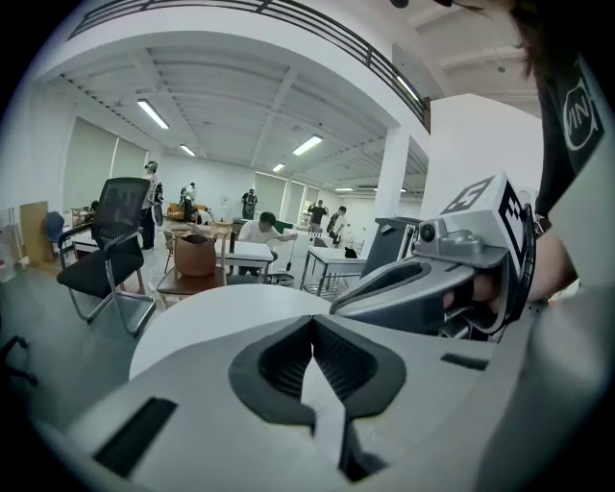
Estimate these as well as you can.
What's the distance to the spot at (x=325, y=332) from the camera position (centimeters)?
8.8 cm.
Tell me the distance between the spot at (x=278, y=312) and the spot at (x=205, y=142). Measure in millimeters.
5642 mm.
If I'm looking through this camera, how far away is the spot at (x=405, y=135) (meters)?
1.510 m.
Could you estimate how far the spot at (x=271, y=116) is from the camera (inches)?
81.0 in.
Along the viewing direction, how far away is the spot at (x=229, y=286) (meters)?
0.405 m.
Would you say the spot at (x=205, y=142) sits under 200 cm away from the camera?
No.
